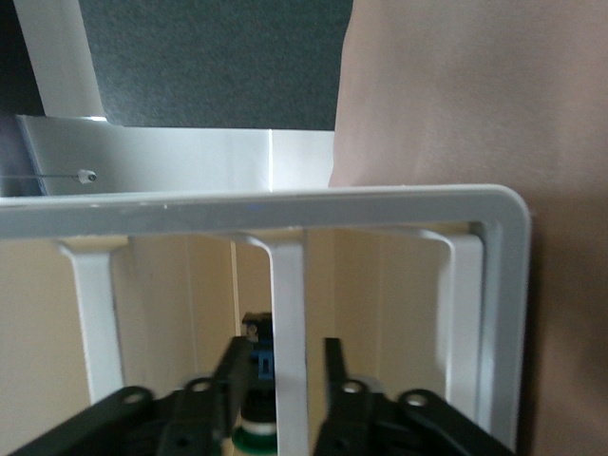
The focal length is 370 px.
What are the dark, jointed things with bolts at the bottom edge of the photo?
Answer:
Your gripper's fingers
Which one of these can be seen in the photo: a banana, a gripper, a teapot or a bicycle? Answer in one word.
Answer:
Gripper
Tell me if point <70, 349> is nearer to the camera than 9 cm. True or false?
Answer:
false
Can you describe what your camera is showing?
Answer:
Your black gripper fingers are at the bottom of the view, near a pale frame with crossbars over a beige interior, with a brownish surface on the right and a dark grey area at the top.
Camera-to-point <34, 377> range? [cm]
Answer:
16.8 cm
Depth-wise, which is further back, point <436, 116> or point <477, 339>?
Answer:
point <436, 116>
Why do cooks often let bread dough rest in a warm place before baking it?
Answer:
So the yeast makes it rise
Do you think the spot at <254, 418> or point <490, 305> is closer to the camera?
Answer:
point <490, 305>
